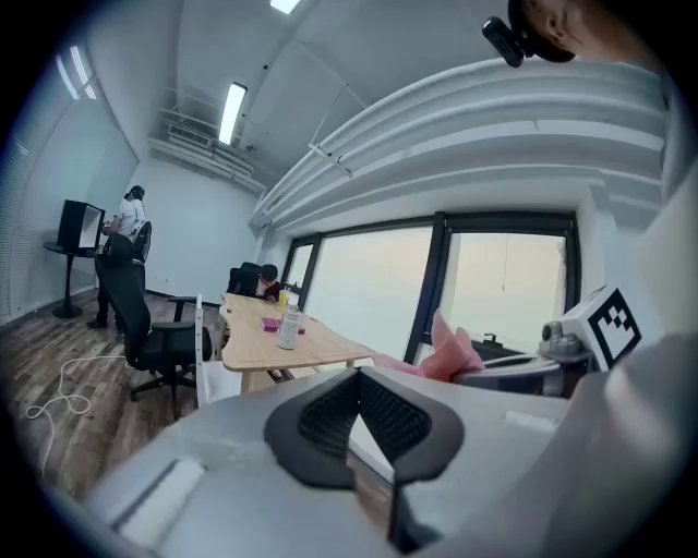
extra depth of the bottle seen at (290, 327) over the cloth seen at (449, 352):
20.5 inches
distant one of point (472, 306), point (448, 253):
point (448, 253)
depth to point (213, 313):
99.7 inches
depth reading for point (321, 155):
40.3 inches
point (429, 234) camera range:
47.6 inches
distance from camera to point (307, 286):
86.0 inches
